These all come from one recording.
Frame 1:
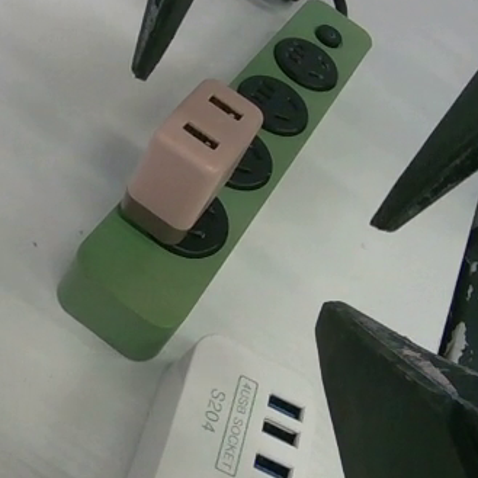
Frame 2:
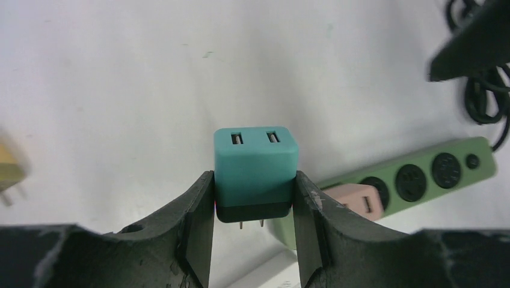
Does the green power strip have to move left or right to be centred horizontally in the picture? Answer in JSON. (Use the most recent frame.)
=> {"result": "left"}
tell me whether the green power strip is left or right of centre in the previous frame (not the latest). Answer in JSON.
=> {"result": "left"}
